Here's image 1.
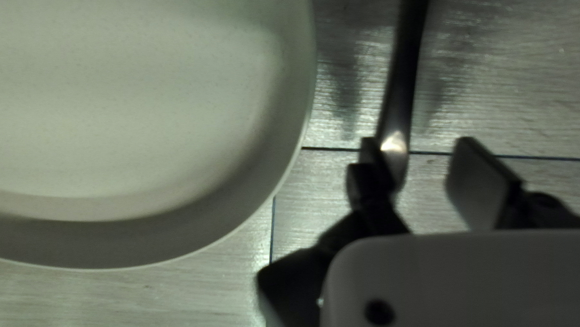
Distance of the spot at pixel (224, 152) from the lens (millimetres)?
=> 171mm.
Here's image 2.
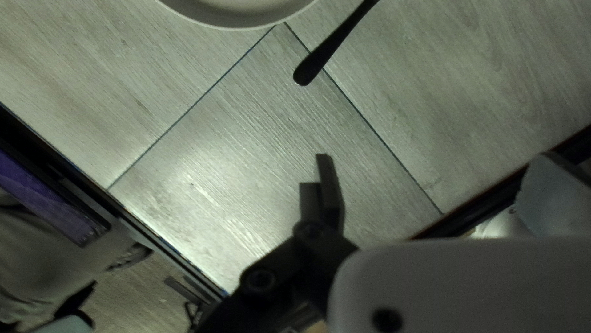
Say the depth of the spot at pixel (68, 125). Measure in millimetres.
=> 393mm.
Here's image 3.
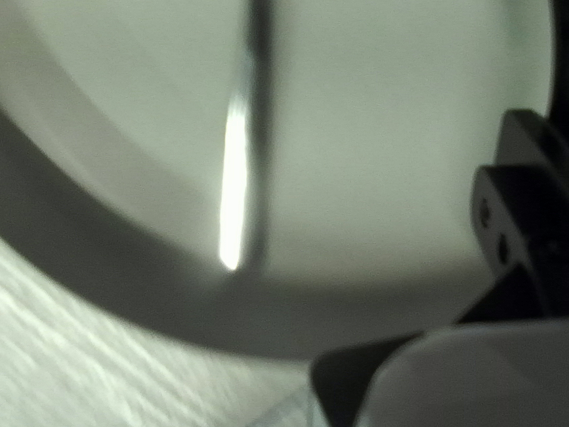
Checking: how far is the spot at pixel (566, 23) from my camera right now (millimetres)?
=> 149mm.
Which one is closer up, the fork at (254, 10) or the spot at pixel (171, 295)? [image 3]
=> The fork at (254, 10).
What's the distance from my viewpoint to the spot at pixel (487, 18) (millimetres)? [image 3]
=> 184mm.
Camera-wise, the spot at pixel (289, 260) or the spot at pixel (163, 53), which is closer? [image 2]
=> The spot at pixel (289, 260).
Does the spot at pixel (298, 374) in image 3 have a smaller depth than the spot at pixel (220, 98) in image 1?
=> No.
